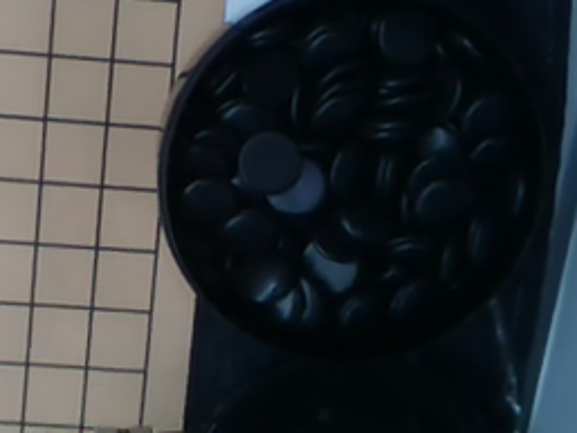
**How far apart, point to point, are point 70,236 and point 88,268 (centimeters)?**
1.4cm

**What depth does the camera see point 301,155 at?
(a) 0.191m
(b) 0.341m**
(b)

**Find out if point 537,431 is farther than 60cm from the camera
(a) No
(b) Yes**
(a)

